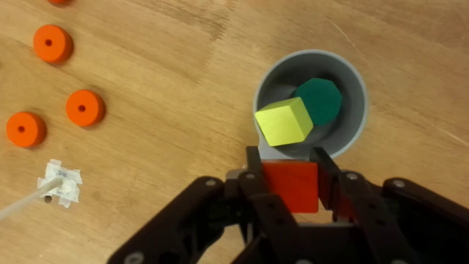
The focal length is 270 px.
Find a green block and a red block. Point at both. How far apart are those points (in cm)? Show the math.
Green block: at (284, 120), depth ≈ 19.5 cm
Red block: at (290, 176), depth ≈ 15.1 cm
Difference across the image ≈ 3.4 cm
Depth difference = 19.5 − 15.1 = 4.4 cm
Total distance = √(difference across the image² + depth difference²) = √(3.4² + 4.4²) = 5.6 cm
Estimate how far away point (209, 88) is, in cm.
26.9
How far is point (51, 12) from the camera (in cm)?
27.8
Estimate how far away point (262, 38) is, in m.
0.261
